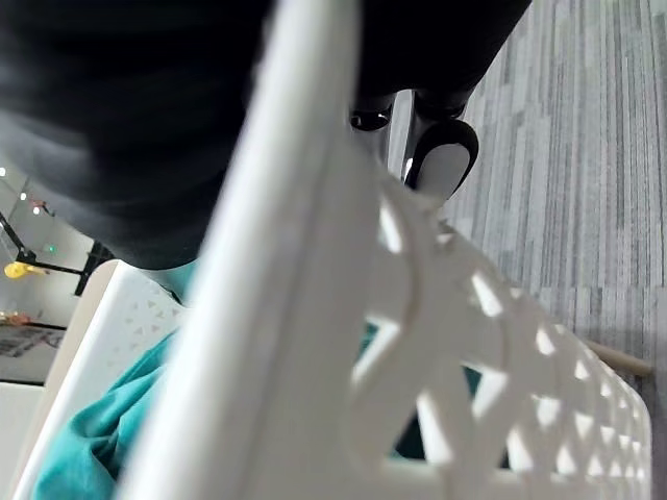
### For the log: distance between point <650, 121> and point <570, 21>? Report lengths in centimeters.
It's about 36.3 cm.

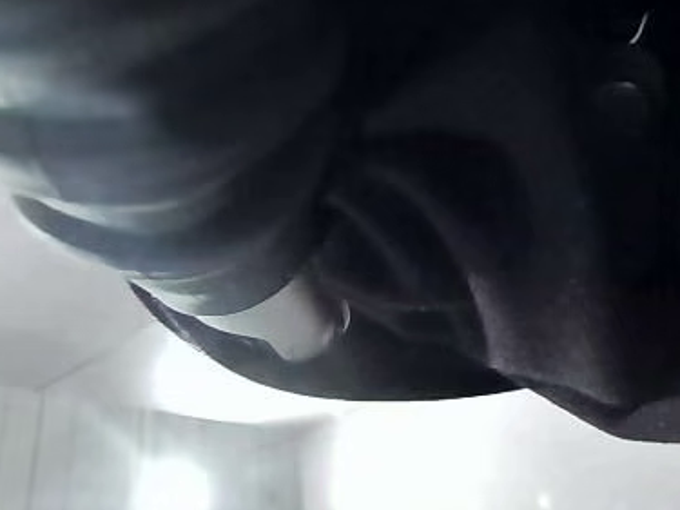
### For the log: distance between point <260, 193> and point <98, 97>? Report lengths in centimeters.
It's about 2.4 cm.

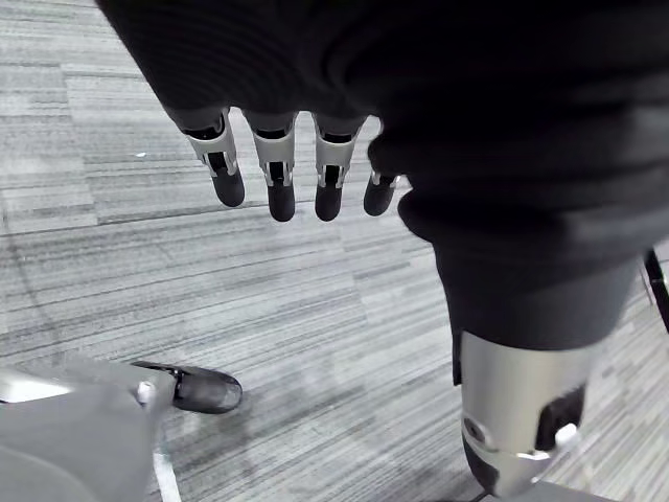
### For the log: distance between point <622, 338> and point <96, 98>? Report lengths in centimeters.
It's about 159.5 cm.

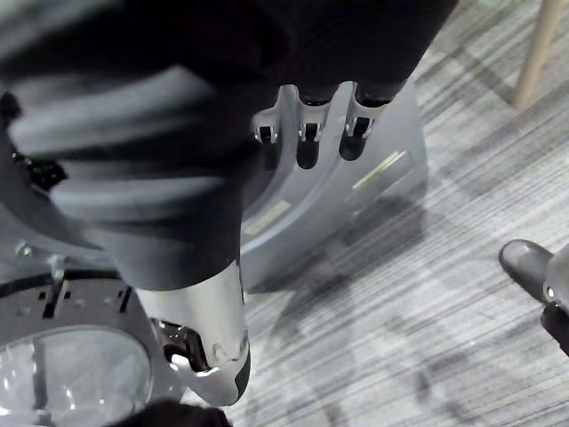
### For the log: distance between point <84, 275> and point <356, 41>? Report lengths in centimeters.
It's about 38.5 cm.

